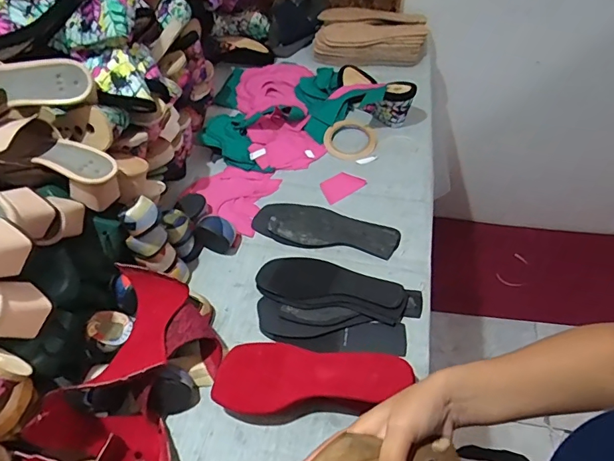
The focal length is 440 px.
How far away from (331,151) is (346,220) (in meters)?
0.18

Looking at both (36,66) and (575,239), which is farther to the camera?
(575,239)

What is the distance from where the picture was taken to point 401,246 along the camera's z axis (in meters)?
0.71

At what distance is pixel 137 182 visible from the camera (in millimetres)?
638

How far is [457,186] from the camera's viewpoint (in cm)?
165.7

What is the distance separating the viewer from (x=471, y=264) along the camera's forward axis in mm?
1765

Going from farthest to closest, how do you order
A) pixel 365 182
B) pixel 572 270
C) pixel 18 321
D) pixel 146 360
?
1. pixel 572 270
2. pixel 365 182
3. pixel 146 360
4. pixel 18 321

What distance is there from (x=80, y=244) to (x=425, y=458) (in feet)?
1.60

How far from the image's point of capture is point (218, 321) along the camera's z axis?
66.1cm

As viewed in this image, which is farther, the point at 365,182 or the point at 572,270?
the point at 572,270

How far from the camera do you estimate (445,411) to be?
380 millimetres

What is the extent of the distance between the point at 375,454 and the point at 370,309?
0.29 m

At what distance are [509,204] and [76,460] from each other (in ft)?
5.28

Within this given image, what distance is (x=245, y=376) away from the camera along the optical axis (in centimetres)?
54.6

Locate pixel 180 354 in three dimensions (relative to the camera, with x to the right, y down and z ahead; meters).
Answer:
(-0.168, 0.164, 0.591)

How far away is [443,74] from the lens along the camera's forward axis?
1.26 meters

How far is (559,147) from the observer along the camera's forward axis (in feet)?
5.15

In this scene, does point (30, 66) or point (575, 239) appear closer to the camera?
point (30, 66)

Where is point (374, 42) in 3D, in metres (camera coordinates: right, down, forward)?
(0.158, -0.442, 1.039)

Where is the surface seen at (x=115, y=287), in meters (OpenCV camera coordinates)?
(-0.275, 0.081, 0.639)

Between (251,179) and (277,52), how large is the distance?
1.460ft

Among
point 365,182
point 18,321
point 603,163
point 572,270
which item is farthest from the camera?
point 572,270

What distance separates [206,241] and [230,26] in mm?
623
